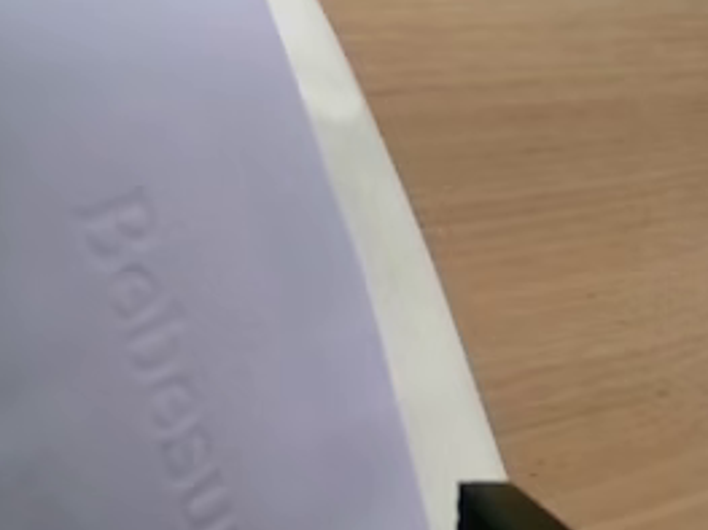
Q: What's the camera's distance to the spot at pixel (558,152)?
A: Somewhere near 26.3 cm.
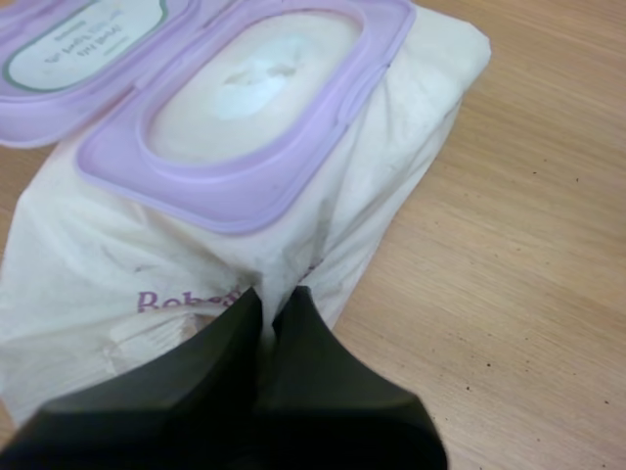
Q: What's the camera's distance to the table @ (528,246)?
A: Somewhere near 18.8 cm.
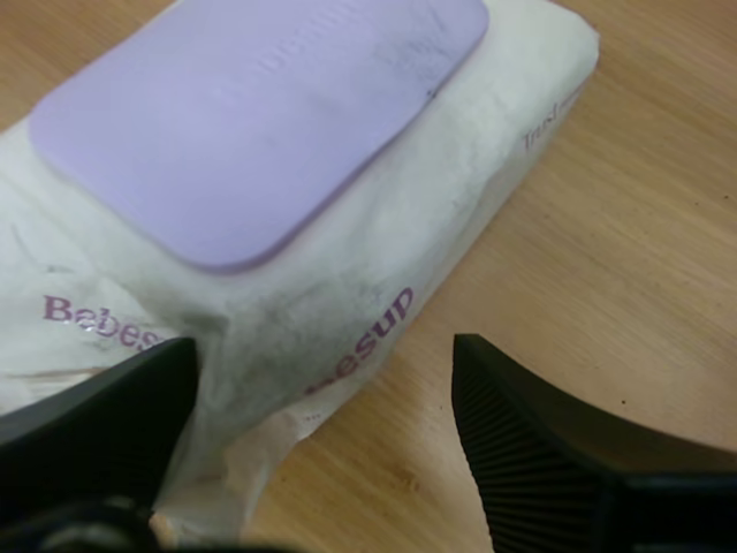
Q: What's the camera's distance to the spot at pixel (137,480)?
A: Somewhere near 7.9 cm.
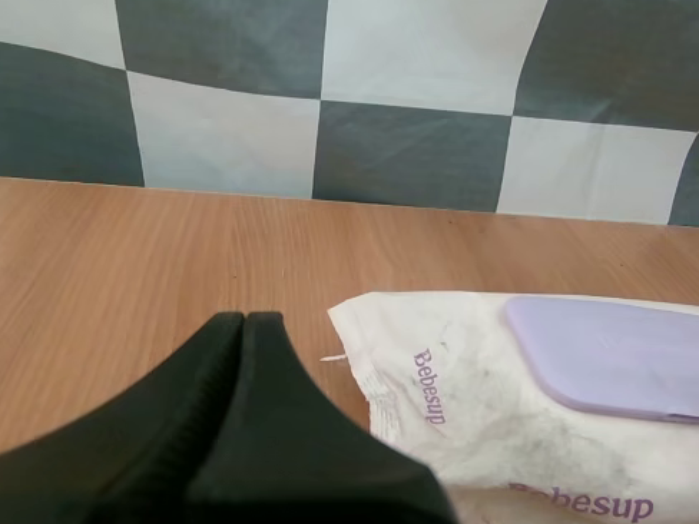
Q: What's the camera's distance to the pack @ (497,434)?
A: Somewhere near 20.5 cm.
